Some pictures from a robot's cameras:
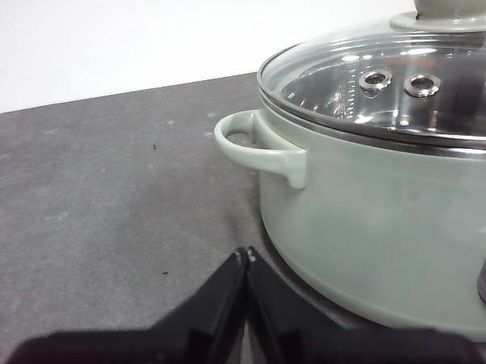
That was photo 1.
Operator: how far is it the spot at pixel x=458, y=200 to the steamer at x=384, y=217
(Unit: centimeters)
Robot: 3.4
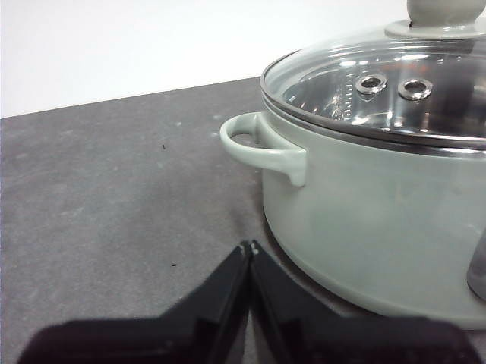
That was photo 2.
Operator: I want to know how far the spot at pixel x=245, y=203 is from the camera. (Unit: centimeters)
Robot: 37.2
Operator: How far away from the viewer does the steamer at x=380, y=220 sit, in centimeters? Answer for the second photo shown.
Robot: 18.8
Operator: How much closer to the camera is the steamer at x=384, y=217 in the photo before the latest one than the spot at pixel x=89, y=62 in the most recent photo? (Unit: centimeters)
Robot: 49.7
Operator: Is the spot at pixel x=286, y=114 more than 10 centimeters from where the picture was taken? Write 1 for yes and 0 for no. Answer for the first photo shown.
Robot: 1
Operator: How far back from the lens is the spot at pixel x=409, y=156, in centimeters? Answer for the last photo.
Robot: 16.1
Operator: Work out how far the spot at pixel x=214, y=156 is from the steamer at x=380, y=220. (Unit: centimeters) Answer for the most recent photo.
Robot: 31.0
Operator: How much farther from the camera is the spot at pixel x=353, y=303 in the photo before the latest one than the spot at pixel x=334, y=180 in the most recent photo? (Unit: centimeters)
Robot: 3.9
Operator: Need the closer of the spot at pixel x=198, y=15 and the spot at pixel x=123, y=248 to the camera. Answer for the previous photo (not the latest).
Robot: spot at pixel x=123, y=248
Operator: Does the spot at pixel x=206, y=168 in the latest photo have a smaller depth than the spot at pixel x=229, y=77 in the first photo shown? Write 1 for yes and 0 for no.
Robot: 1
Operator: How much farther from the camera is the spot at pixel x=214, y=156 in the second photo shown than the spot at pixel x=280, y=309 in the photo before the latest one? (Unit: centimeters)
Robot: 38.2
